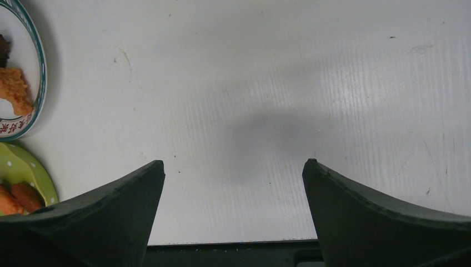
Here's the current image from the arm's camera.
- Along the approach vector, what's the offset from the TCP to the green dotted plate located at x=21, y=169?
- about 9.5 cm
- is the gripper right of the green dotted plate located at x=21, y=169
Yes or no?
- yes
